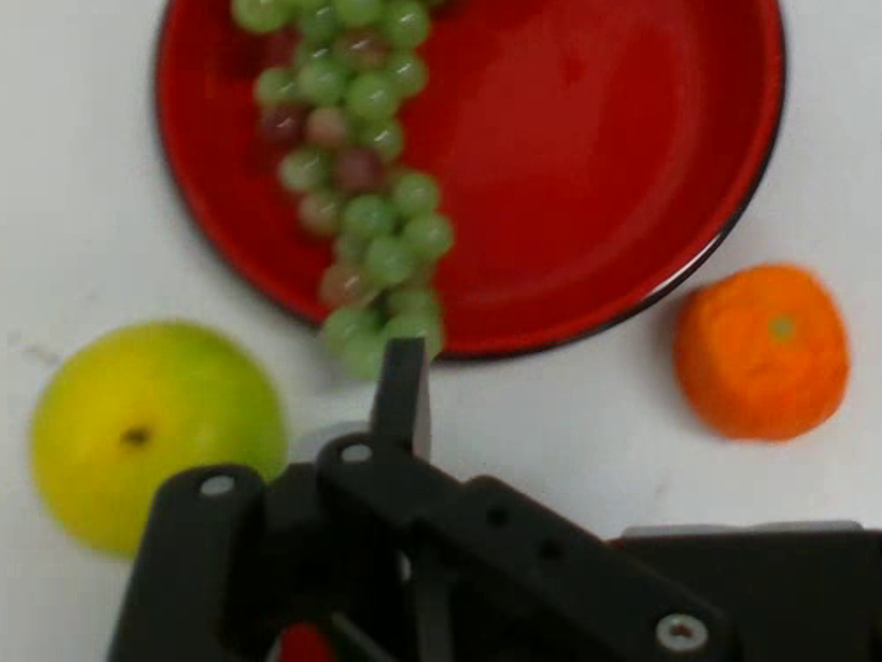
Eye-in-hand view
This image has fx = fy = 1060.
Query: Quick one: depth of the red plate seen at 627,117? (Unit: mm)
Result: Roughly 418 mm from the viewpoint.
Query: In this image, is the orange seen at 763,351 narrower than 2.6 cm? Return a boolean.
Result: False
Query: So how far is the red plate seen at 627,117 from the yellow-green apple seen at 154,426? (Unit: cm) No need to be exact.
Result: They're about 21 cm apart.
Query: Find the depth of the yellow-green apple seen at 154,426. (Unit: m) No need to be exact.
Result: About 0.34 m from the camera.
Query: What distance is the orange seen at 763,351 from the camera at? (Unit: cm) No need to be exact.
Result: The depth is 34 cm.
